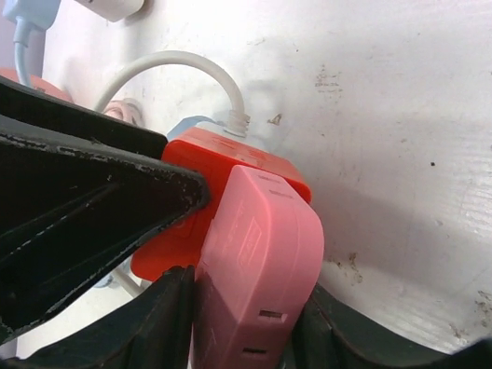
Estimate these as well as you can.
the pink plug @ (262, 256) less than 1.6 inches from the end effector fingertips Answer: no
